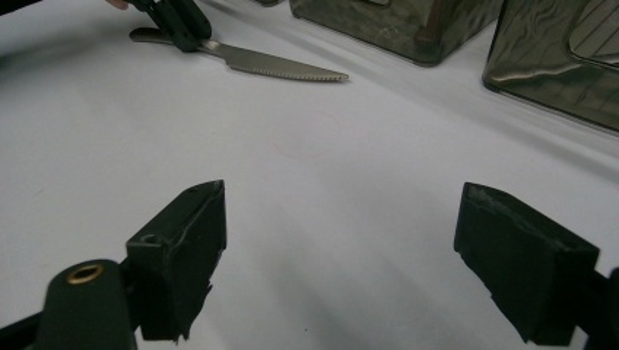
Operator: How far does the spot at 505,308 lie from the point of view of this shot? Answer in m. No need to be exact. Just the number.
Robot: 0.08
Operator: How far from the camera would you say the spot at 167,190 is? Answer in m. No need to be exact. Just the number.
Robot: 0.17
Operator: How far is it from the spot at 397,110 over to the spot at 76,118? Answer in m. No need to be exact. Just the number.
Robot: 0.23
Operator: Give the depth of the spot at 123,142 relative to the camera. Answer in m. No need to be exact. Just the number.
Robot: 0.21
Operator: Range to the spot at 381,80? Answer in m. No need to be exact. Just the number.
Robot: 0.21
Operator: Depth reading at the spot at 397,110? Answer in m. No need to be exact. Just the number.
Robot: 0.19
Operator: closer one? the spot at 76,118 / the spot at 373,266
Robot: spot at 373,266
